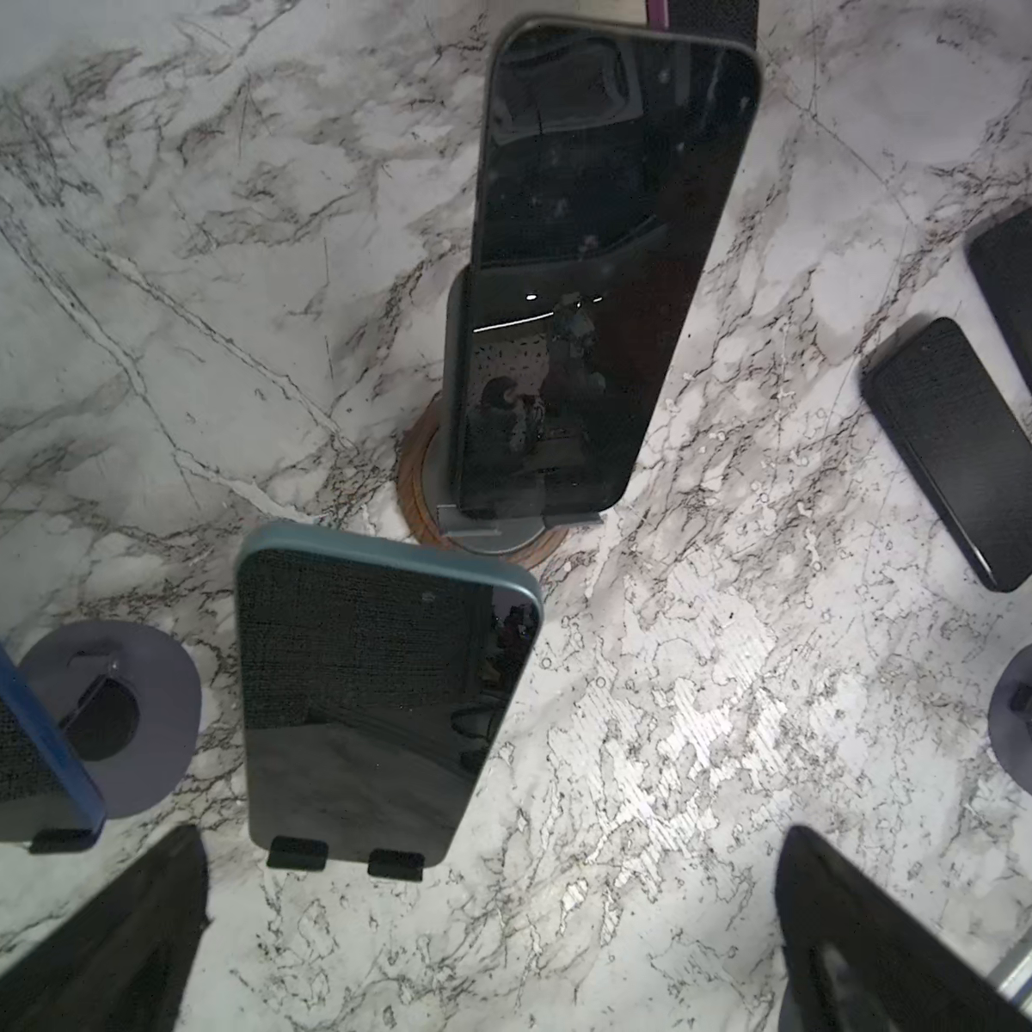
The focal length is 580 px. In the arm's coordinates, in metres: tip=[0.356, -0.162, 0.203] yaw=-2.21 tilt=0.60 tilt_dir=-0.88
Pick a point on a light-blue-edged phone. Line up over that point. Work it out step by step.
Light-blue-edged phone: at (386, 632)
Going straight down, the gripper lands at: (442, 748)
Error right in the picture ≈ -0.016 m
Error up in the picture ≈ 0.032 m
Picture right, in the arm's axes = (cos(yaw), sin(yaw)) = (cos(-2.21), sin(-2.21)) = (-0.597, -0.803)
Picture up, in the arm's axes = (-sin(yaw), cos(yaw)) = (0.803, -0.597)
Move = error right × picture right + error up × picture up = -0.016 × (-0.597, -0.803) + 0.032 × (0.803, -0.597) = (0.035, -0.006) m
Goal = tip + move = (0.356, -0.162) + (0.035, -0.006) = (0.391, -0.168) m
Distance to move = √(0.035² + (-0.006)²) = 0.036 m
Lined up already (within 0.02 m)? 0.036 ≥ 0.02, so no
